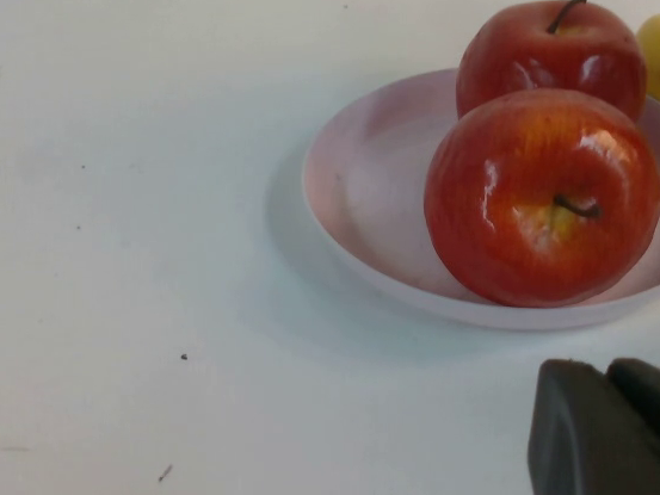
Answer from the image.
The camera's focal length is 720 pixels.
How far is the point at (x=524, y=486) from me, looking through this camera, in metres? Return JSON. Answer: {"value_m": 0.232}
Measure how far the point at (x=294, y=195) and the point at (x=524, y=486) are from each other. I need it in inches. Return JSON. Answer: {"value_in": 7.1}
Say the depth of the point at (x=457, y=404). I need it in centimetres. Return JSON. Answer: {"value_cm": 25.7}
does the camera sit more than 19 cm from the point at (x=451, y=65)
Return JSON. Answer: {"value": true}
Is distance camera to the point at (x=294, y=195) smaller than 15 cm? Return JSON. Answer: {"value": false}
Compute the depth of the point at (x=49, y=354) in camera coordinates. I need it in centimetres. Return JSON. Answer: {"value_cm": 28.3}
